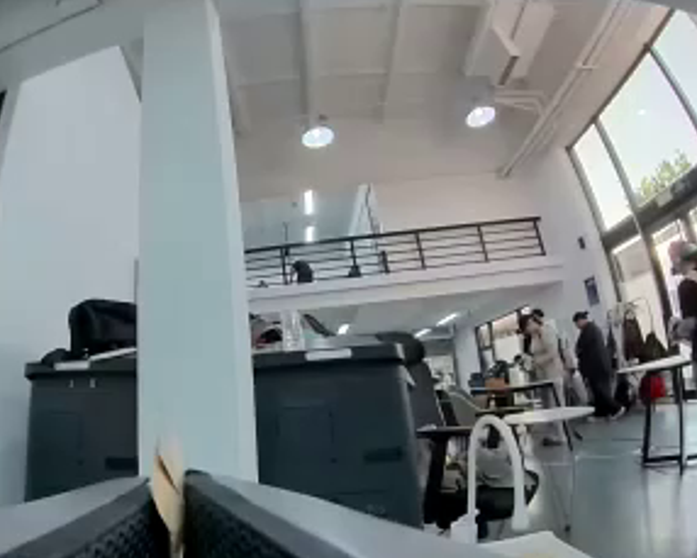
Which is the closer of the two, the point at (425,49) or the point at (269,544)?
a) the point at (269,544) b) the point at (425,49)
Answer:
a)
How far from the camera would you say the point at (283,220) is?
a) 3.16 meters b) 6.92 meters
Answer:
b)
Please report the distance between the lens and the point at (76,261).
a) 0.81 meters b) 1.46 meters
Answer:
b)
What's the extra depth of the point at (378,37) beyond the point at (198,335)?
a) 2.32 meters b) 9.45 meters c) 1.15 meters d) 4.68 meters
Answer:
d)
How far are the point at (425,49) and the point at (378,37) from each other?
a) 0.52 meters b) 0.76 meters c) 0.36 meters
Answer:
b)
